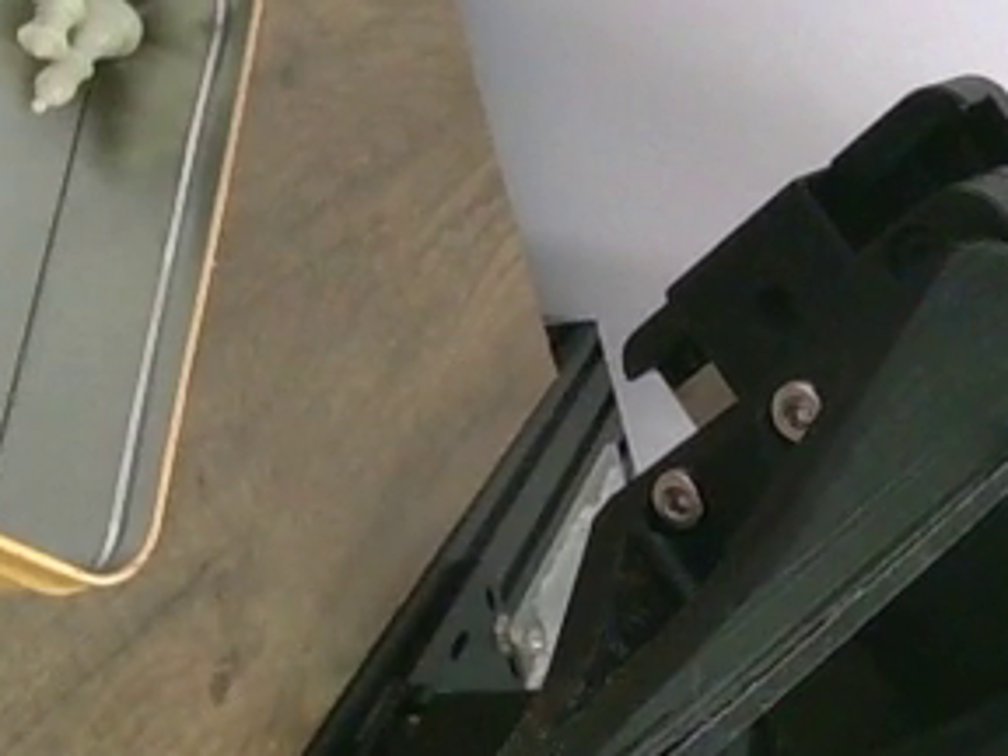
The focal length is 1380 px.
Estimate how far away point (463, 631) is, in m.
0.542
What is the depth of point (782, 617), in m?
0.116
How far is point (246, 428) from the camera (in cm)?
43.7
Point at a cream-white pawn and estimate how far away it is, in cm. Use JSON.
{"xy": [106, 33], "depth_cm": 35.9}
